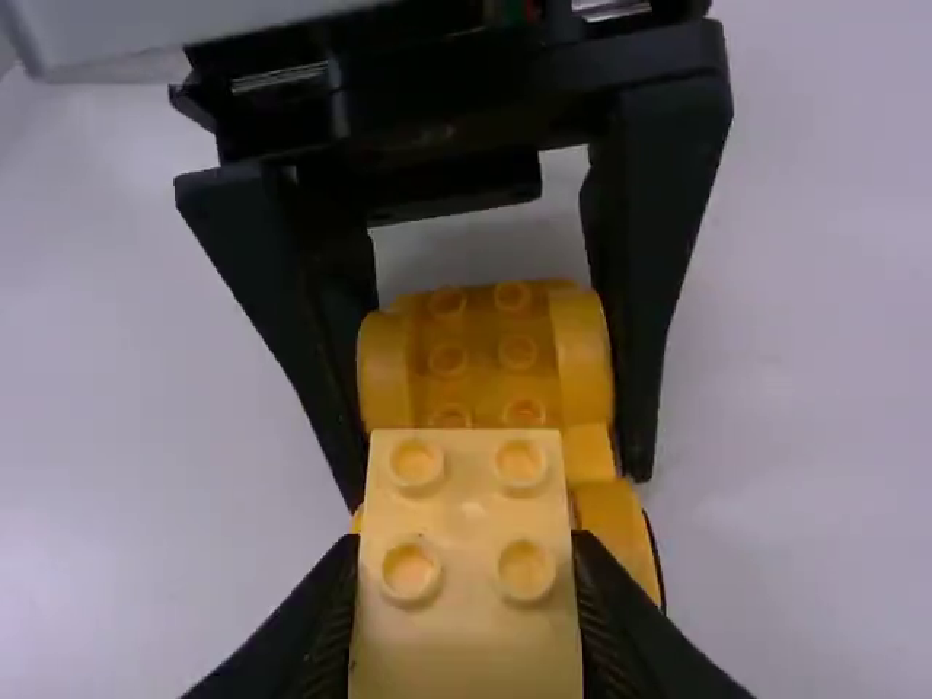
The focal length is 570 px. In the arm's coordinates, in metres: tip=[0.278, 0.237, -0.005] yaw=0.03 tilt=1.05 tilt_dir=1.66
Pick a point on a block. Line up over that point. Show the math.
Block: pixel (468, 589)
Going straight down, the gripper lands at: (472, 565)
Error right in the picture ≈ 0.001 m
Error up in the picture ≈ -0.006 m
Picture right, in the arm's axes = (cos(yaw), sin(yaw)) = (cos(0.03), sin(0.03)) = (1.000, 0.030)
Picture up, in the arm's axes = (-sin(yaw), cos(yaw)) = (-0.030, 1.000)
Move = error right × picture right + error up × picture up = 0.001 × (1.000, 0.030) + (-0.006) × (-0.030, 1.000) = (0.001, -0.006) m
New position = tip + move = (0.278, 0.237) + (0.001, -0.006) = (0.279, 0.231) m
Distance to move = √(0.001² + (-0.006)²) = 0.006 m
Lined up to begin with (within 0.02 m)? 0.006 < 0.02, so yes
